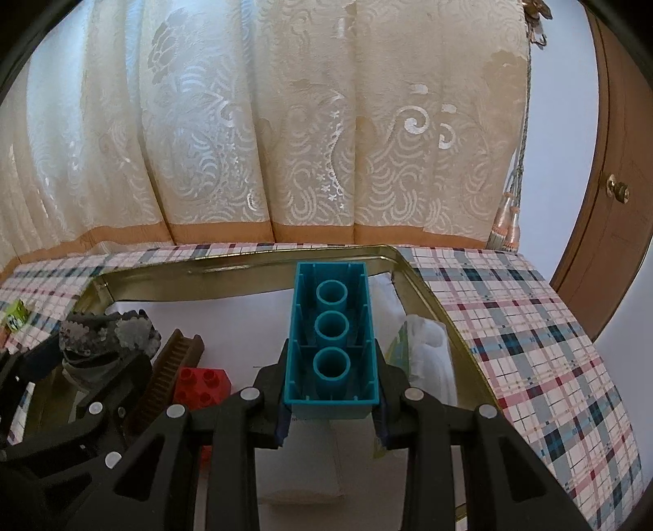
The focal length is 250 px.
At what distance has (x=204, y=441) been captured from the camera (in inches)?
2.46

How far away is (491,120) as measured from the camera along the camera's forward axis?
0.19m

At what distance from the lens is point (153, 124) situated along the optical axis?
188mm

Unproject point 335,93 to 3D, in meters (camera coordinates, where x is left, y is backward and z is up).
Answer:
(-0.006, -0.190, 0.179)

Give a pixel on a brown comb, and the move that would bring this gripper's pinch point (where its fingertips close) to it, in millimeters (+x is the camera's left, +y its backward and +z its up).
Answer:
(171, 375), offset (104, -3, -25)

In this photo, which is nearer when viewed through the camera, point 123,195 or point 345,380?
point 345,380

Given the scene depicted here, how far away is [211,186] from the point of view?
246mm

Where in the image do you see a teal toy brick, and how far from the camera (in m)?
(330, 326), 0.100 m

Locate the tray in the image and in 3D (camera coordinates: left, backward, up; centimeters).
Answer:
[428, 294], at (-6.9, -16.4, -0.9)

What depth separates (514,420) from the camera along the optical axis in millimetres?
127

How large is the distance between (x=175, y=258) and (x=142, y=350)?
20.9 cm

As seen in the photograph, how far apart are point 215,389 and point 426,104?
29.2 centimetres

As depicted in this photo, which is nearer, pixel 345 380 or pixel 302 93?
pixel 345 380

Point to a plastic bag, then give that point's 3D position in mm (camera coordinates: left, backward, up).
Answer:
(424, 347), at (-49, -118, -34)

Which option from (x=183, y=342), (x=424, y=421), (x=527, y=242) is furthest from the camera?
(x=527, y=242)

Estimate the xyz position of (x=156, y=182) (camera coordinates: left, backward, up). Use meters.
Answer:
(0.214, -0.239, 0.123)

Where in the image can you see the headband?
(106,335)

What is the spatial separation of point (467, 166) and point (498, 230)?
0.14 m

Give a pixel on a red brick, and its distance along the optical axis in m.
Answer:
[200,384], 0.124 m

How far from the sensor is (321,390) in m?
0.09

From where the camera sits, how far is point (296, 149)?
0.23 meters

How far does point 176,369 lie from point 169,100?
25.8 centimetres

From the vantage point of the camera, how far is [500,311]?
0.22 m
